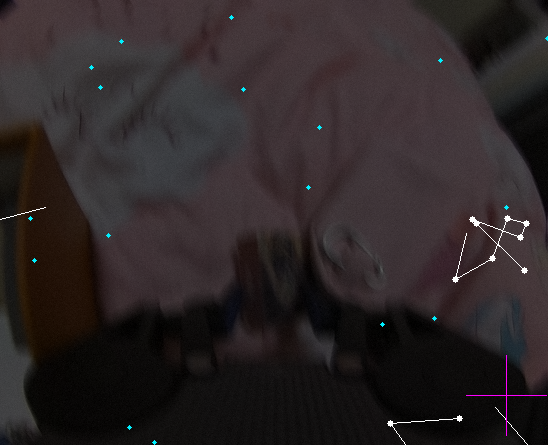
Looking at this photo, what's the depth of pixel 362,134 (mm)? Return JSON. {"result_mm": 208}
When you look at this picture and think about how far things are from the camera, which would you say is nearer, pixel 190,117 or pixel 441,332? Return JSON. {"result": "pixel 441,332"}
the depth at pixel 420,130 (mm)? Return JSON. {"result_mm": 217}
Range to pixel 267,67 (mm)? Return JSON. {"result_mm": 212}
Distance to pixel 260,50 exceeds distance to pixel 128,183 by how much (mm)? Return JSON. {"result_mm": 43}
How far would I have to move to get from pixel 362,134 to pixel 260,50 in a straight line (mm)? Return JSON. {"result_mm": 131}
